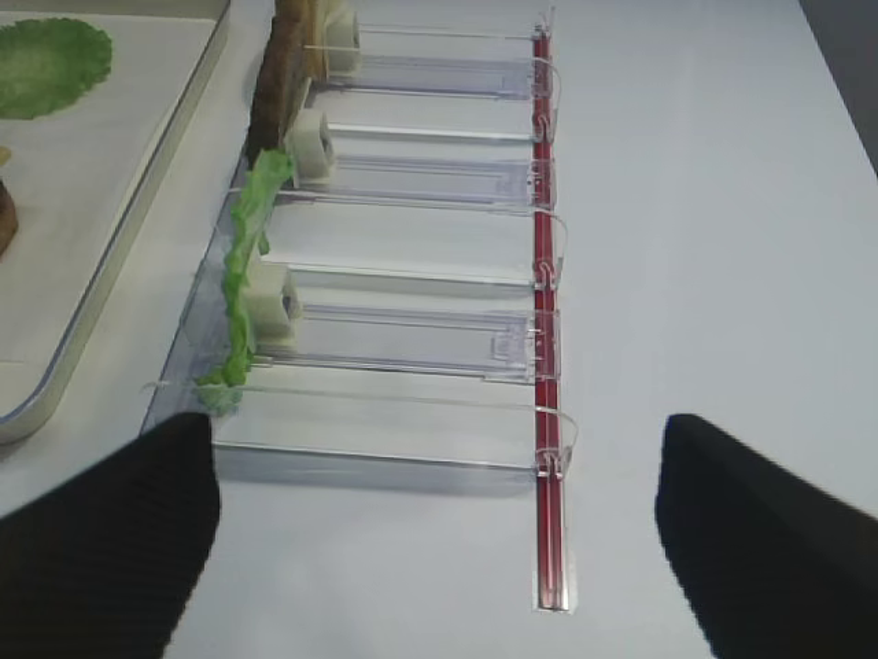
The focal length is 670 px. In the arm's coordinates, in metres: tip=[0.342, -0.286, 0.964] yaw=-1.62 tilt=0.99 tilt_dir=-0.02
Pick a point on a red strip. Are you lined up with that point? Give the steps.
Red strip: at (546, 273)
Spot straight below the gripper: (456, 621)
Gap right in the picture ≈ 0.051 m
Gap up in the picture ≈ 0.173 m
Picture right, in the arm's axes = (cos(yaw), sin(yaw)) = (cos(-1.62), sin(-1.62)) = (-0.049, -0.999)
Picture up, in the arm's axes = (-sin(yaw), cos(yaw)) = (0.999, -0.049)
Move = gap right × picture right + gap up × picture up = 0.051 × (-0.049, -0.999) + 0.173 × (0.999, -0.049) = (0.170, -0.059) m
New position = tip + move = (0.342, -0.286) + (0.170, -0.059) = (0.512, -0.345) m
Distance to move = √(0.170² + (-0.059)²) = 0.180 m
Lined up (within 0.02 m)? 0.180 ≥ 0.02, so no
